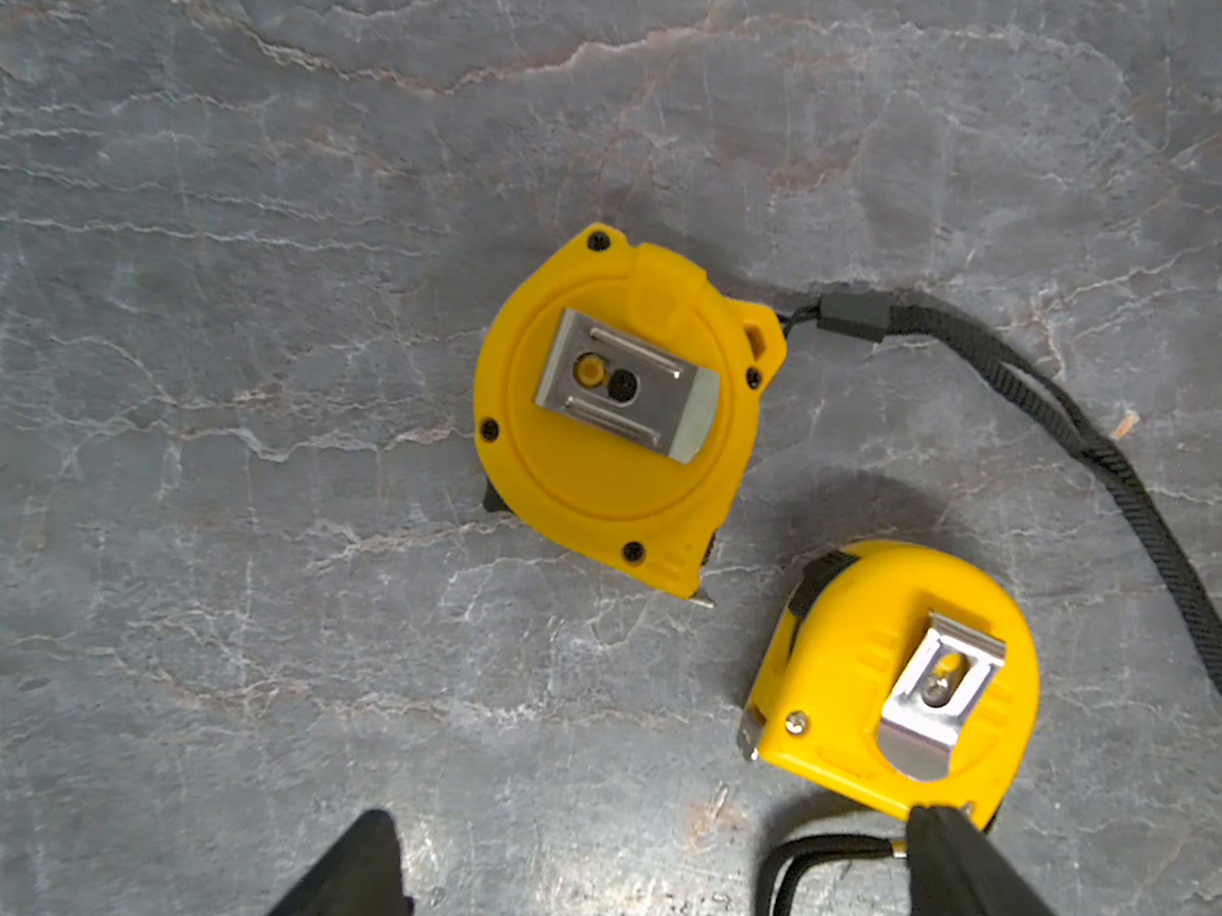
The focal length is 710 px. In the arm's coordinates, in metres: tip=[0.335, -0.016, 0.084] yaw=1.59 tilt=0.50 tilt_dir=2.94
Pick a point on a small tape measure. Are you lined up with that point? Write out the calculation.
Small tape measure: pixel (895, 700)
Where the gripper would land: (610, 686)
Gap right in the image ~ 0.059 m
Gap up in the image ~ 0.002 m
Image right, in the arm's axes = (cos(yaw), sin(yaw)) = (cos(1.59), sin(1.59)) = (-0.019, 1.000)
Image up, in the arm's axes = (-sin(yaw), cos(yaw)) = (-1.000, -0.019)
Move = gap right * image right + gap up * image up = 0.059 * (-0.019, 1.000) + 0.002 * (-1.000, -0.019) = (-0.003, 0.059) m
New position = tip + move = (0.335, -0.016) + (-0.003, 0.059) = (0.332, 0.043) m
Length of the move = sqrt((-0.003)**2 + 0.059**2) = 0.059 m
Lined up (within 0.02 m)? 0.059 >= 0.02, so no
